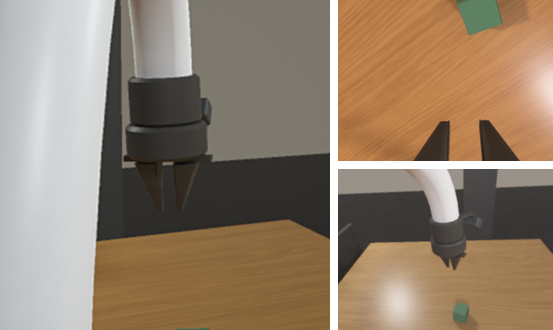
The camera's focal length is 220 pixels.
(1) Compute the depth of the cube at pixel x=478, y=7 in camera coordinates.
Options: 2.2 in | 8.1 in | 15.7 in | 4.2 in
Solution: 8.1 in
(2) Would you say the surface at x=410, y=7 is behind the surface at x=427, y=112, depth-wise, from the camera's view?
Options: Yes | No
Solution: No
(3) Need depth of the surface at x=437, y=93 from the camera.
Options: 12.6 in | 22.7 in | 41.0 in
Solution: 12.6 in
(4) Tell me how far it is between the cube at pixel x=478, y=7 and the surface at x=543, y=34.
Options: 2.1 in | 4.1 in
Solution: 4.1 in
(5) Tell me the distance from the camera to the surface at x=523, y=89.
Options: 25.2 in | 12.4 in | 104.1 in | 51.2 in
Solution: 12.4 in
